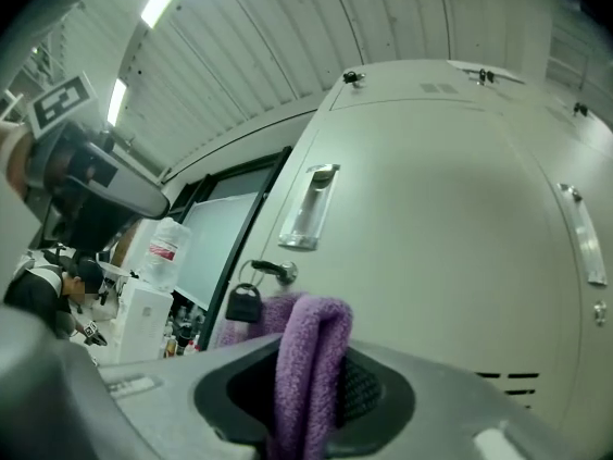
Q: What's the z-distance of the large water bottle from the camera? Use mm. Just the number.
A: 876
